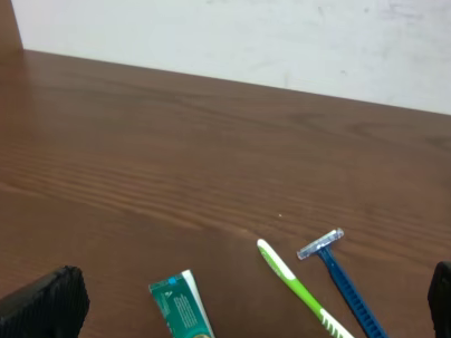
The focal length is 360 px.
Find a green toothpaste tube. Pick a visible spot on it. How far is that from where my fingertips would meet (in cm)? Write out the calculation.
Where the fingertips would meet: at (245, 283), depth ≈ 9.5 cm
Green toothpaste tube: at (175, 293), depth ≈ 26.4 cm
Ahead = object depth − fingertip depth = 26.4 − 9.5 = 16.9 cm
Right of the fingertips ≈ -5.3 cm
Down from the fingertips ≈ 6.8 cm
Total distance = √(ahead² + right² + down²) = √(16.9² + (-5.3)² + 6.8²) = 19.0 cm
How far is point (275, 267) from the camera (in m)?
0.296
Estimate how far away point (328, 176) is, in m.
0.419
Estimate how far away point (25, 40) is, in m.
0.661
